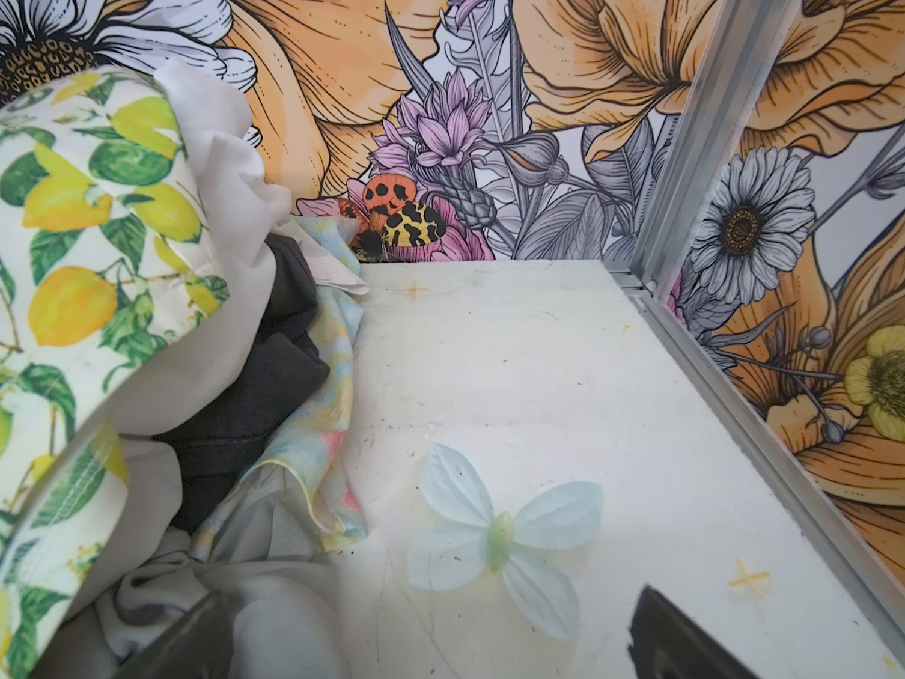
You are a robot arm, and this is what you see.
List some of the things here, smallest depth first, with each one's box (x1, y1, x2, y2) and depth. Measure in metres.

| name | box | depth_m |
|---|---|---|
| pastel patterned cloth | [191, 217, 367, 561] | 0.185 |
| light blue butterfly | [407, 445, 603, 641] | 0.205 |
| black folded cloth | [155, 234, 329, 533] | 0.219 |

